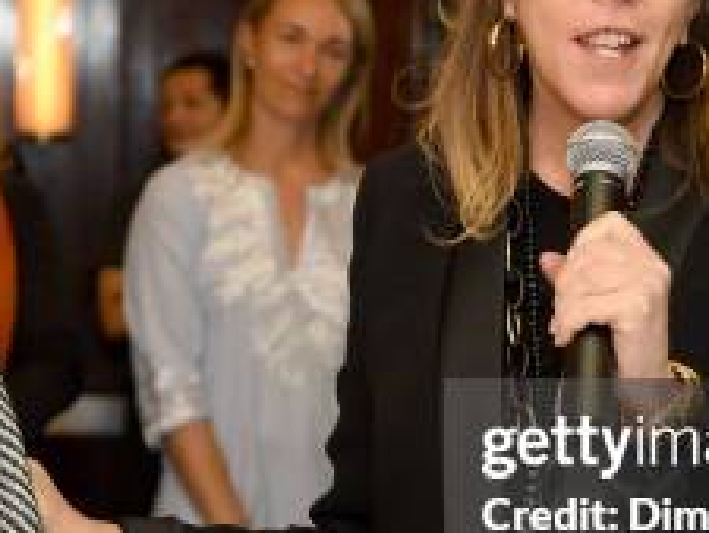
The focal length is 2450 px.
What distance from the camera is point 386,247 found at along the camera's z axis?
7.17ft

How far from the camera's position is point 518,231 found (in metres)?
2.15

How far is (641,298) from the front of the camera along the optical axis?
67.8 inches

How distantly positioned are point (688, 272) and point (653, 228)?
2.2 inches

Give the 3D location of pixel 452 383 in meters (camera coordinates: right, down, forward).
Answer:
(0.08, 0.10, 2.06)

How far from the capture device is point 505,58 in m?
2.22

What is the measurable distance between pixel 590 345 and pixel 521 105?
553 millimetres

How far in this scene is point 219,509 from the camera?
4.46 meters

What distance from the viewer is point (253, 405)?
4.53 meters

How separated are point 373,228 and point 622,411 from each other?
0.45 metres

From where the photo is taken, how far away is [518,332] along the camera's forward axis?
2.10 meters

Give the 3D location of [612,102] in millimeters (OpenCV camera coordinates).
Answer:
(215, -137, 2051)

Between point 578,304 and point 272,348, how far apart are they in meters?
2.84

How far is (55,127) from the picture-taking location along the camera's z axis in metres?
8.79

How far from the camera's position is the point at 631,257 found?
1.74m

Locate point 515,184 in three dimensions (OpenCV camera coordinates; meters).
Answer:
(0.14, -0.07, 2.16)
